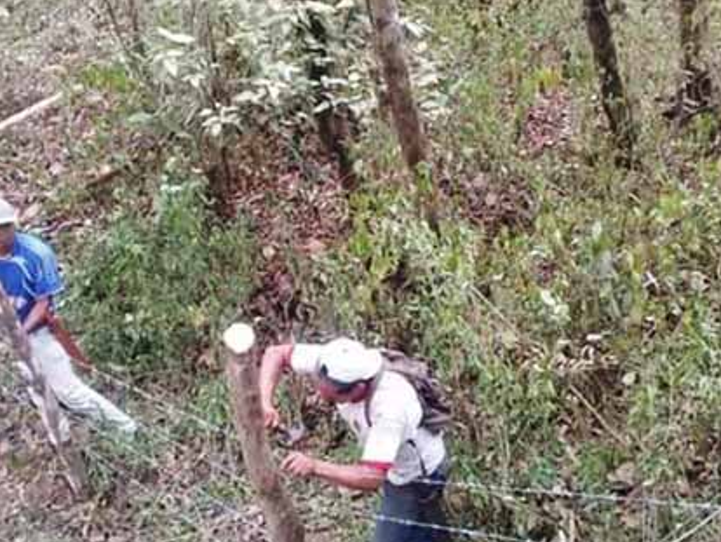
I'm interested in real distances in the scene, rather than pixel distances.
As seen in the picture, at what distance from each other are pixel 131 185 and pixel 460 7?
3.00m

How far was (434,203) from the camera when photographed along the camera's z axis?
4.81 meters

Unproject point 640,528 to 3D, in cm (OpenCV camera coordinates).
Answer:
(122, 113, 393)

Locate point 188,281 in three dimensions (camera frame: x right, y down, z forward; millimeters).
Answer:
(-1133, 69, 5843)

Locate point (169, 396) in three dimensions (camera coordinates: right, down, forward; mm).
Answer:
(-1192, 784, 5502)

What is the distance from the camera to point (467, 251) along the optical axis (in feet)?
14.7

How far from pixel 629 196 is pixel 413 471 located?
91.1 inches

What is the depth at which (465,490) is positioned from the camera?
4.20 meters

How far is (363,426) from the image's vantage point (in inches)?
152

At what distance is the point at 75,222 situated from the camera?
6.90 m

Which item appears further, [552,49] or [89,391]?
[552,49]

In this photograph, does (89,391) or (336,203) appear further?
(336,203)

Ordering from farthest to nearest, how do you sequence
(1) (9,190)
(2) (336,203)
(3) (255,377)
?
1. (1) (9,190)
2. (2) (336,203)
3. (3) (255,377)

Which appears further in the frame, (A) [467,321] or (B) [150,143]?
(B) [150,143]

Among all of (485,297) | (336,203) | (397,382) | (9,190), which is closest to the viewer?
(397,382)

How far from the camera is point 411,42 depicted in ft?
21.3

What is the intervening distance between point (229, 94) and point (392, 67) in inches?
74.2

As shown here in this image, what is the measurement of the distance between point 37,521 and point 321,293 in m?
2.06

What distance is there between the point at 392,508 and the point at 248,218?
285cm

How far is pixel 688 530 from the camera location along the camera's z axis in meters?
3.80

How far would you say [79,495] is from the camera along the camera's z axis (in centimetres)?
480

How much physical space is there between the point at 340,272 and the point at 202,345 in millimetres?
1192

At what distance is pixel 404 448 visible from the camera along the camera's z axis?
3.83 m
